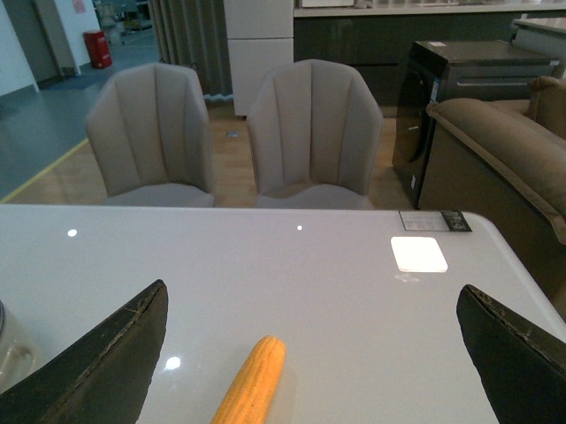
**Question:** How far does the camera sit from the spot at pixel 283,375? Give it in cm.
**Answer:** 44.9 cm

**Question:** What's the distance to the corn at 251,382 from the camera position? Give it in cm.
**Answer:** 38.7 cm

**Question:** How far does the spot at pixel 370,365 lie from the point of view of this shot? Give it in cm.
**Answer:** 46.6 cm

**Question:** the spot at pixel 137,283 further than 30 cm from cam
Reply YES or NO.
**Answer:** YES

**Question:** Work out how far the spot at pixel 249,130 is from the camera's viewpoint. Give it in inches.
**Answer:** 43.6 in

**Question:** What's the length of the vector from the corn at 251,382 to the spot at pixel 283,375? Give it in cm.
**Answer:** 7.5 cm

